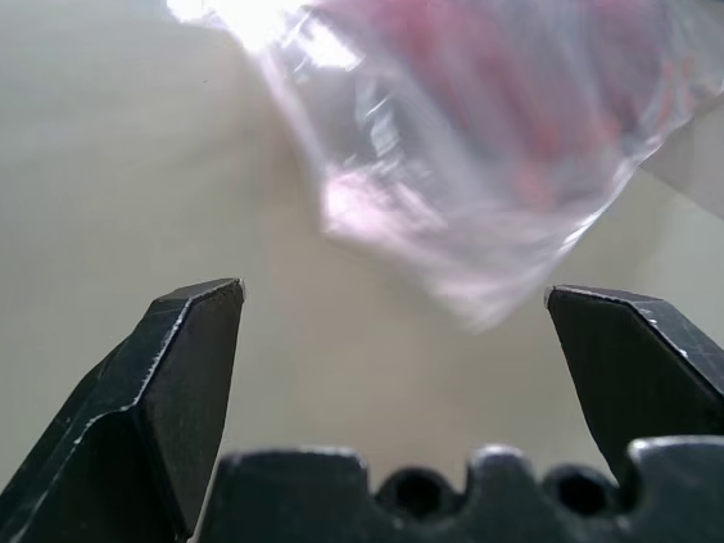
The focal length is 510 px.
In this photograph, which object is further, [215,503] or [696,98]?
[696,98]

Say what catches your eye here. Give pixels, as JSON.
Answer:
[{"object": "cap", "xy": [496, 82]}]

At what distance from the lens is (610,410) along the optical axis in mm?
80

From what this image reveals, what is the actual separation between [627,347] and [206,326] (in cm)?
6.5

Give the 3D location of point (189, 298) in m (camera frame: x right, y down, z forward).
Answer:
(-0.027, 0.004, 0.078)

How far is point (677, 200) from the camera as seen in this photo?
8.95 inches

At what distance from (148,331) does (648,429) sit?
0.07 metres

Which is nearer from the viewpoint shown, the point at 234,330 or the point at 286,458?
the point at 286,458

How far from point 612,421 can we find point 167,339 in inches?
2.68

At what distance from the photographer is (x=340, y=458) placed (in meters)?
0.06

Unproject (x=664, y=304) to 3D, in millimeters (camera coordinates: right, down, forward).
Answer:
(46, 5, 77)

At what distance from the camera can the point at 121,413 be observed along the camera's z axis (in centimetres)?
5.7

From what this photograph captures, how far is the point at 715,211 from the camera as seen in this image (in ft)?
0.73

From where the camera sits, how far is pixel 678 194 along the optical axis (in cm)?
22.9

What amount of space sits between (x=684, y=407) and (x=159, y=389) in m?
0.07

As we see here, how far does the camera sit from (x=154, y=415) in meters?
0.06

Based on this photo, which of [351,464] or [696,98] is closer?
[351,464]

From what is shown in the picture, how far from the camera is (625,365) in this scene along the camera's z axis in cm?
7.6
